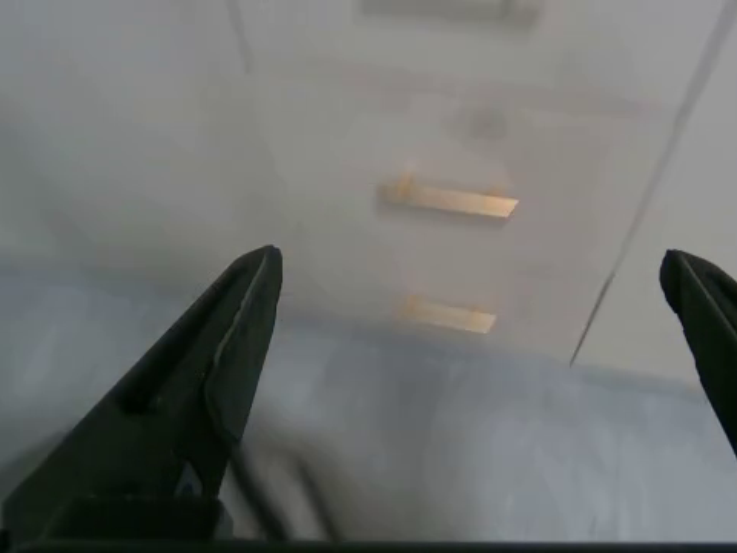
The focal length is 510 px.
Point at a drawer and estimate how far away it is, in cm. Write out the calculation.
Location: (602, 52)
Endpoints: (246, 54), (699, 54)
Span in the image = 699 - 246 = 453 px
True span: about 40.7 cm
Depth = focal length * true span / span in the image = 510 * 40.7 / 453 = 45.8 cm
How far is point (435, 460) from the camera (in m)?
0.746
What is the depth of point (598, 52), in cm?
42.2
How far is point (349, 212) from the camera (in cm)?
63.3
